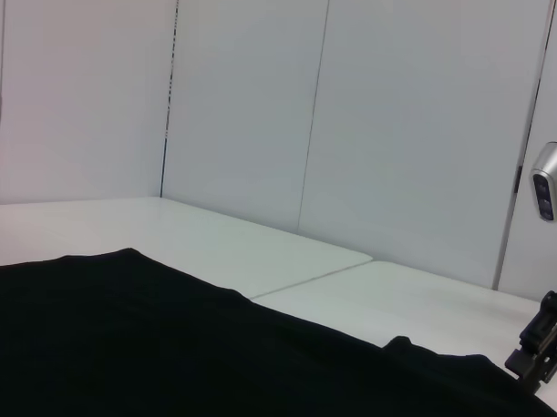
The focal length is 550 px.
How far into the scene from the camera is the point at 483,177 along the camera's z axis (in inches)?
35.75

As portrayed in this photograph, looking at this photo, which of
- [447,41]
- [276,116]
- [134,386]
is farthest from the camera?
[276,116]

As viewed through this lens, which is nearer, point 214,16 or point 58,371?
point 58,371

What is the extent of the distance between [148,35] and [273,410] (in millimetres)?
953

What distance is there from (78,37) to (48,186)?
0.949 ft

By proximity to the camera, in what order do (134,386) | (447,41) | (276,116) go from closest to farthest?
(134,386) → (447,41) → (276,116)

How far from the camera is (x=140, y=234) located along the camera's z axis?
3.031 feet

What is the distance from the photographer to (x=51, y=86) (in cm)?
103.6

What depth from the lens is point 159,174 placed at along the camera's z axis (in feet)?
4.214

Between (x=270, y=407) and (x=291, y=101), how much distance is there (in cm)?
75.8

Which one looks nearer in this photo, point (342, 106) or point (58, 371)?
point (58, 371)

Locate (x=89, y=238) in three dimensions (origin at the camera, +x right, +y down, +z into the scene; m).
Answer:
(-0.293, 0.046, 0.862)

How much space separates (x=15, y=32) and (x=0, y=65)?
6.4 cm

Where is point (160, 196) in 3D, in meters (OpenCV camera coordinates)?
(-0.275, -0.029, 1.297)

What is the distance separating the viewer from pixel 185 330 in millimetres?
555

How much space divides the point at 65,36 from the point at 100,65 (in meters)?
0.089

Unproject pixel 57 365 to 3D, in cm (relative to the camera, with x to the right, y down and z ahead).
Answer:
(-18.1, 12.9, 45.7)

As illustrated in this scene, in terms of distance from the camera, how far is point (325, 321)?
0.650 meters

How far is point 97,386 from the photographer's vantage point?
43.4cm

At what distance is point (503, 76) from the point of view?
0.882 m

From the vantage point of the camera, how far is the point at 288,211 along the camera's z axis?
111.8 cm

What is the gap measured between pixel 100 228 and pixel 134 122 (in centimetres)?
34.3

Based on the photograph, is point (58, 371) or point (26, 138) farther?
point (26, 138)
